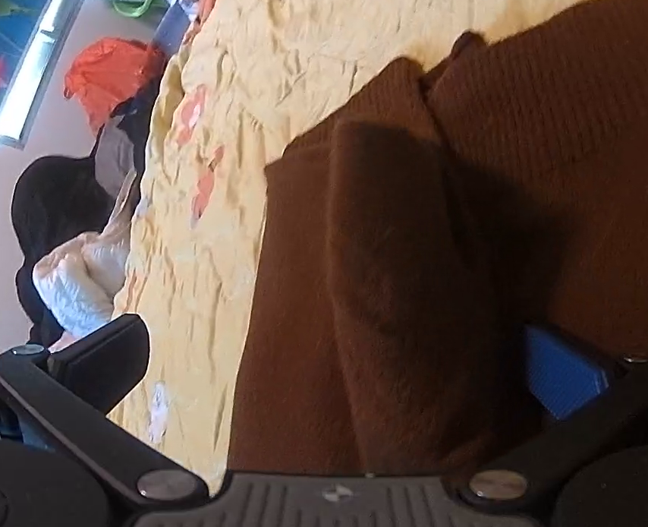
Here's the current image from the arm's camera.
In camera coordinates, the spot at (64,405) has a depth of 7.5 cm.
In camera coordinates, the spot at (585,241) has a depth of 15.0 cm.
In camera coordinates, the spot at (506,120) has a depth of 18.1 cm.
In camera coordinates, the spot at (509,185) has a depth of 17.5 cm.
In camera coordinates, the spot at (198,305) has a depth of 48.6 cm.
